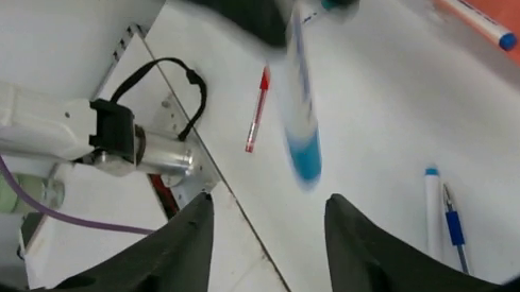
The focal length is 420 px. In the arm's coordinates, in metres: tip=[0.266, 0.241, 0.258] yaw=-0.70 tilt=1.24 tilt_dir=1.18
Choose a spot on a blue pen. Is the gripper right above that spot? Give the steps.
Blue pen: at (453, 229)
Going straight down, the gripper lands at: (489, 229)
Error right in the picture: about -0.028 m
Error up in the picture: about 0.000 m
Picture right, in the arm's axes = (cos(yaw), sin(yaw)) = (cos(-0.70), sin(-0.70)) = (0.765, -0.644)
Picture up, in the arm's axes = (-sin(yaw), cos(yaw)) = (0.644, 0.765)
Move = error right * picture right + error up * picture up = -0.028 * (0.765, -0.644) + 0.000 * (0.644, 0.765) = (-0.021, 0.018) m
Target = tip + move = (0.266, 0.241) + (-0.021, 0.018) = (0.245, 0.259) m
Distance to move = sqrt((-0.021)^2 + 0.018^2) = 0.028 m
Lined up (within 0.02 m)? 0.028 >= 0.02, so no
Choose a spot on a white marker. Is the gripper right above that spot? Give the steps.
White marker: at (433, 210)
Going straight down, the gripper lands at: (489, 229)
Error right in the picture: about -0.045 m
Error up in the picture: about 0.018 m
Picture right, in the arm's axes = (cos(yaw), sin(yaw)) = (cos(-0.70), sin(-0.70)) = (0.765, -0.644)
Picture up, in the arm's axes = (-sin(yaw), cos(yaw)) = (0.644, 0.765)
Move = error right * picture right + error up * picture up = -0.045 * (0.765, -0.644) + 0.018 * (0.644, 0.765) = (-0.023, 0.043) m
Target = tip + move = (0.266, 0.241) + (-0.023, 0.043) = (0.243, 0.284) m
Distance to move = sqrt((-0.023)^2 + 0.043^2) = 0.049 m
Lined up (within 0.02 m)? 0.049 >= 0.02, so no
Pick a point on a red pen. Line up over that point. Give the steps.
Red pen: at (257, 109)
Going straight down, the gripper lands at: (489, 229)
Error right in the picture: about -0.259 m
Error up in the picture: about 0.165 m
Picture right, in the arm's axes = (cos(yaw), sin(yaw)) = (cos(-0.70), sin(-0.70)) = (0.765, -0.644)
Picture up, in the arm's axes = (-sin(yaw), cos(yaw)) = (0.644, 0.765)
Move = error right * picture right + error up * picture up = -0.259 * (0.765, -0.644) + 0.165 * (0.644, 0.765) = (-0.092, 0.293) m
Target = tip + move = (0.266, 0.241) + (-0.092, 0.293) = (0.174, 0.534) m
Distance to move = sqrt((-0.092)^2 + 0.293^2) = 0.307 m
Lined up before the move (within 0.02 m)? 0.307 >= 0.02, so no
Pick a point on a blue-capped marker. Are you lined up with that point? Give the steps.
Blue-capped marker: at (456, 6)
Going straight down, the gripper lands at: (489, 229)
Error right in the picture: about 0.021 m (measured in the arm's xy plane; from this camera angle, the point appears left of the landing spot)
Error up in the picture: about 0.159 m
Picture right, in the arm's axes = (cos(yaw), sin(yaw)) = (cos(-0.70), sin(-0.70)) = (0.765, -0.644)
Picture up, in the arm's axes = (-sin(yaw), cos(yaw)) = (0.644, 0.765)
Move = error right * picture right + error up * picture up = 0.021 * (0.765, -0.644) + 0.159 * (0.644, 0.765) = (0.118, 0.108) m
Target = tip + move = (0.266, 0.241) + (0.118, 0.108) = (0.384, 0.349) m
Distance to move = sqrt(0.118^2 + 0.108^2) = 0.160 m
Lined up (within 0.02 m)? 0.160 >= 0.02, so no
